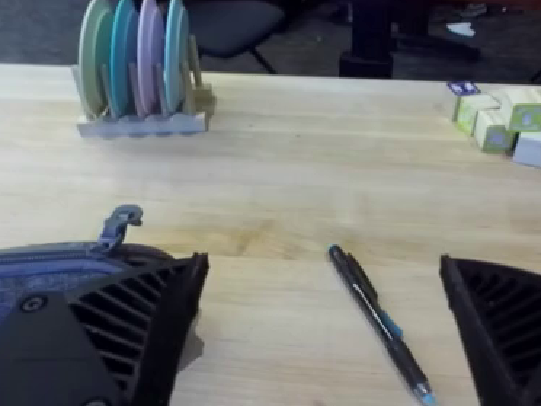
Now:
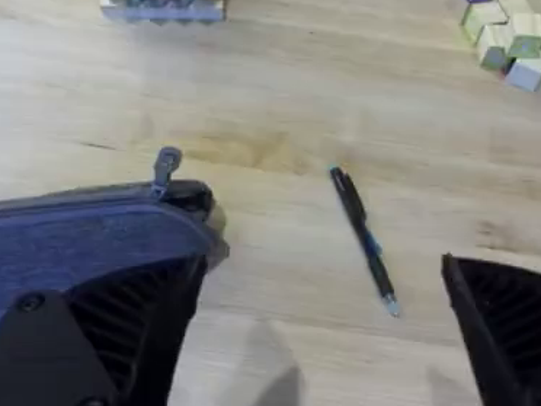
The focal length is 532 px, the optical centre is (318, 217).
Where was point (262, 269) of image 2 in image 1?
[247, 367]
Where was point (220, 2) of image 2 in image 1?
[202, 114]
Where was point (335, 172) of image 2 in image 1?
[333, 250]
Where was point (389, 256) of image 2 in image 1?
[413, 340]
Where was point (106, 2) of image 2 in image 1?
[84, 120]
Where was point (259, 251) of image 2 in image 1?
[243, 344]
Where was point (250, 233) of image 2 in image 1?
[232, 325]
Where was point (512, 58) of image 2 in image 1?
[515, 134]
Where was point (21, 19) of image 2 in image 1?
out of view
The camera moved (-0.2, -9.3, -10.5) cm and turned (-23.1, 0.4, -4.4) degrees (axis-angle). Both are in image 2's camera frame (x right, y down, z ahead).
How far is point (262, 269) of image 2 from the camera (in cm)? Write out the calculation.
In image 1: (247, 367)
Lens distortion: small
Without the rotation = (247, 367) rotated by (23.1, -0.4, 4.4) degrees = (242, 143)
Shift in y = 143 - 269 = -126 px
Pixels from centre = 143 - 217 = -74 px
Depth = (focal length * move down - pixels from centre * move ahead) / shift = (532 * (-9.3) - (-74) * (-10.5)) / (-126) = (-4947.6 - 777) / (-126) = -5724.6 / (-126) = 45.4 cm
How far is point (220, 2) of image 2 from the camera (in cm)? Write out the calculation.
In image 1: (202, 114)
Lens distortion: small
Without the rotation = (202, 114) rotated by (23.1, -0.4, 4.4) degrees = (195, -154)
Shift in y = -154 - 2 = -156 px
Pixels from centre = -154 - 217 = -371 px
Depth = (focal length * move down - pixels from centre * move ahead) / shift = (532 * (-9.3) - (-371) * (-10.5)) / (-156) = (-4947.6 - 3895.5) / (-156) = -8843.1 / (-156) = 56.7 cm
